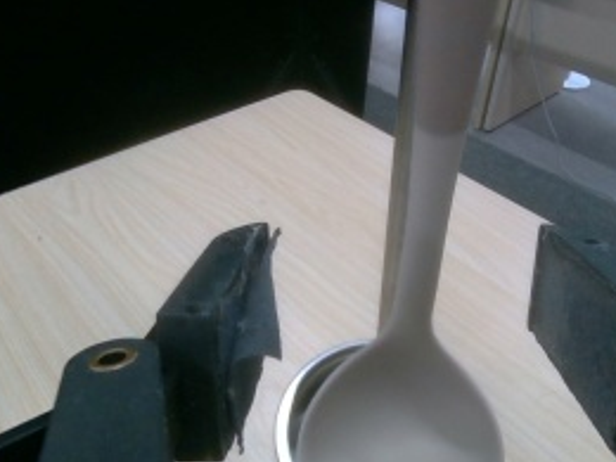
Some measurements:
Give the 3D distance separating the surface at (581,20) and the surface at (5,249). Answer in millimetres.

Somewhere around 1491 millimetres.

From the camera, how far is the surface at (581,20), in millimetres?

1367 millimetres, roughly.

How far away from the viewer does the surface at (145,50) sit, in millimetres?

It's roughly 1037 millimetres from the lens.

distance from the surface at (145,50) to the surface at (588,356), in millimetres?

It's about 1090 millimetres.

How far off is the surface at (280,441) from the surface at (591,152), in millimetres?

The distance is about 1802 millimetres.

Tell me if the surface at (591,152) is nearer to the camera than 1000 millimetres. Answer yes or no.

no

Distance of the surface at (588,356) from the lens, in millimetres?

It's 80 millimetres away.

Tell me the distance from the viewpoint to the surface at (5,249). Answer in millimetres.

482 millimetres, roughly.

